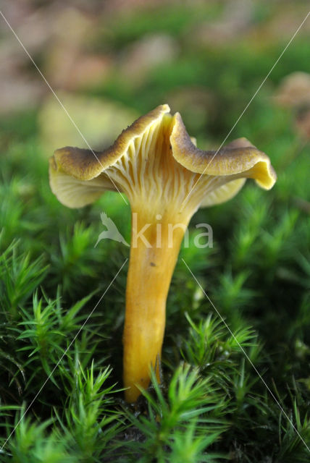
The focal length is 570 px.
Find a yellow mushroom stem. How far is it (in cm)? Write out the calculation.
Position in the image: (148, 294)
Edge pixels: (132, 401), (159, 215)
Apparent size = sqrt((159 - 132)^2 + (401 - 215)^2) = 188 px
Real size ≈ 4.0 cm
Depth = focal length * real size / apparent size = 570 * 4.0 / 188 = 12.1 cm
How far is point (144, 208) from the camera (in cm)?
12.3
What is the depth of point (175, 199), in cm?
12.3
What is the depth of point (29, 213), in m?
0.162
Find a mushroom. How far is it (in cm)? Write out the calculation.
Position in the image: (156, 213)
Edge pixels: (125, 397), (169, 108)
Apparent size = sqrt((169 - 125)^2 + (397 - 108)^2) = 292 px
Real size ≈ 6.2 cm
Depth = focal length * real size / apparent size = 570 * 6.2 / 292 = 12.1 cm
